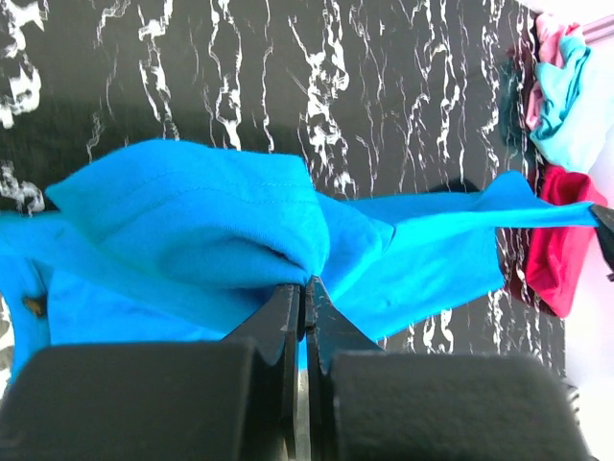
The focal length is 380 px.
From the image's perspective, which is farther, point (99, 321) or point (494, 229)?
point (494, 229)

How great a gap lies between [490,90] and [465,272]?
29.3 cm

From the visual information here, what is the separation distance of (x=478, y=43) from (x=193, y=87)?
46.6cm

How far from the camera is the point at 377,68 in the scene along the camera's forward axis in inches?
17.37

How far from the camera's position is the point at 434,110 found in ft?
1.65

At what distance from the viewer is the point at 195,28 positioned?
316mm

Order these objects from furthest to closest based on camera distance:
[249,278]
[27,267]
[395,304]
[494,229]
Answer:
[494,229]
[395,304]
[27,267]
[249,278]

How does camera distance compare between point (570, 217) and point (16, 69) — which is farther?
point (570, 217)

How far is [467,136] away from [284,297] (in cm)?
52.6

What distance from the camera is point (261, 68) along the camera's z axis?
0.35 meters

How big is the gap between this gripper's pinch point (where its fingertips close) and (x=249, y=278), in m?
0.03

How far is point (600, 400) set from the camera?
29.98 inches

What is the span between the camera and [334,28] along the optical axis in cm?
40.3

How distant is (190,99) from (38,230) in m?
0.16

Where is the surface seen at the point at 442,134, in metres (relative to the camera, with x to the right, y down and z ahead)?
(0.185, -0.137, 0.515)

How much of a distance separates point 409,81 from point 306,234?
409 mm

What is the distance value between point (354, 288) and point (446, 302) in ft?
0.56

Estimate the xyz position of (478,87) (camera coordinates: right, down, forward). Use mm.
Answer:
(258, -222, 564)

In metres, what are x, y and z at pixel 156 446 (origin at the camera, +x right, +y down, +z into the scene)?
(-0.011, 0.016, 0.028)

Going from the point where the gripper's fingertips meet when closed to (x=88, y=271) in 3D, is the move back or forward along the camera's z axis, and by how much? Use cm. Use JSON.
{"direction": "forward", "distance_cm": 7.6}

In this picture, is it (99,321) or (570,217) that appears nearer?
(99,321)

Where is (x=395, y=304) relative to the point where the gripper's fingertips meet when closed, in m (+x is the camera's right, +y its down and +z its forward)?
(0.107, 0.066, 0.300)

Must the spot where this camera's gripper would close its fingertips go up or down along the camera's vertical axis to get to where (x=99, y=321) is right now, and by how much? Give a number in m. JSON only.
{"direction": "down", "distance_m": 0.041}

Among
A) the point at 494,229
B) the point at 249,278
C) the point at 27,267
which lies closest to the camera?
the point at 249,278

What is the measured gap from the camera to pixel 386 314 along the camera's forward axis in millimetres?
433

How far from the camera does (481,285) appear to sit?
0.55 m

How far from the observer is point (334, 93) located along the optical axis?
1.325ft
